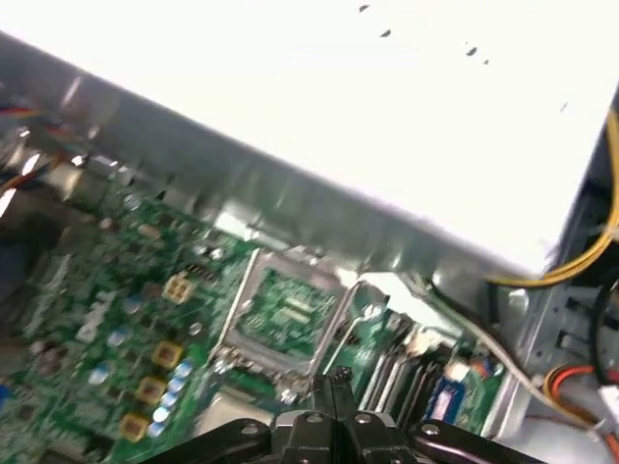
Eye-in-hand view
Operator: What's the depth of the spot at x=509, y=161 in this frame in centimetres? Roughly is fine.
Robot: 6 cm
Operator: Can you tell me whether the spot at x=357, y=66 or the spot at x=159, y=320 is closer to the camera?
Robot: The spot at x=357, y=66
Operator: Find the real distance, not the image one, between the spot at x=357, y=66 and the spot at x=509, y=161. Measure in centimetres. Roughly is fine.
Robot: 3 cm
